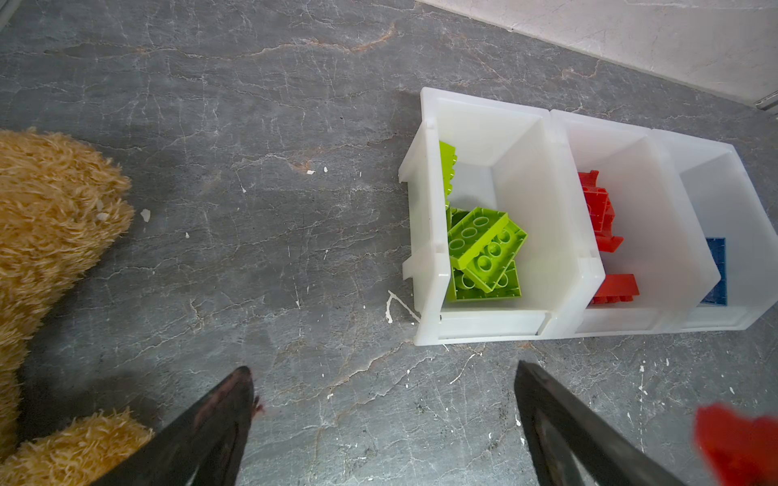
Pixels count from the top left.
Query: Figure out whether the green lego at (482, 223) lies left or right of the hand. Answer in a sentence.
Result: The green lego at (482, 223) lies to the gripper's right.
